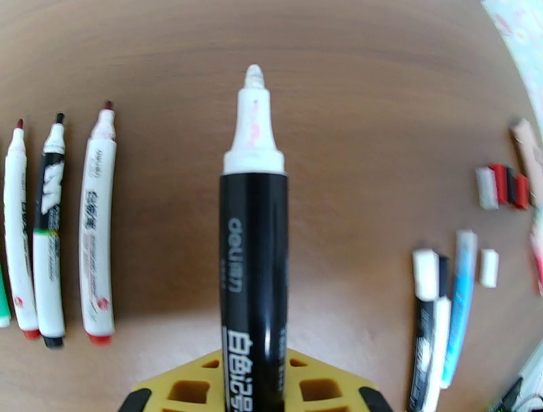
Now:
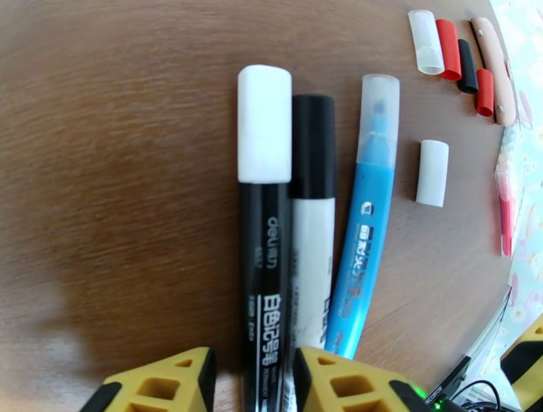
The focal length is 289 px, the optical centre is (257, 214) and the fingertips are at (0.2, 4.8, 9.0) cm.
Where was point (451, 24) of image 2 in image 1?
[500, 165]
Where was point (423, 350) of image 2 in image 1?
[487, 369]
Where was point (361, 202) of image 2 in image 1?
[457, 292]
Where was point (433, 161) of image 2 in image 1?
[488, 262]
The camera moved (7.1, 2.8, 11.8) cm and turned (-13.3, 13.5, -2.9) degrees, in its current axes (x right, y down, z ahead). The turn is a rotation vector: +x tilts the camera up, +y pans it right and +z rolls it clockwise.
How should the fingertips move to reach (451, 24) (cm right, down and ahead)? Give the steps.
Match in image 1: (500, 165)
Lens distortion: too large to triangulate
Depth ≈ 10.7 cm
Right of the camera ≈ 11.7 cm
Down from the camera ≈ -11.5 cm
From the fingertips = (right, down, depth) - fingertips = (11.7, -11.5, 10.7) - (0.2, 4.8, 9.0) = (11.5, -16.3, 1.7) cm
Between the fingers? no
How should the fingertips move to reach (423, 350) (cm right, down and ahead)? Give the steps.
Match in image 1: (487, 369)
Lens distortion: too large to triangulate
Depth ≈ 16.7 cm
Right of the camera ≈ 12.4 cm
Down from the camera ≈ 10.2 cm
From the fingertips = (right, down, depth) - fingertips = (12.4, 10.2, 16.7) - (0.2, 4.8, 9.0) = (12.2, 5.4, 7.7) cm
Between the fingers? no
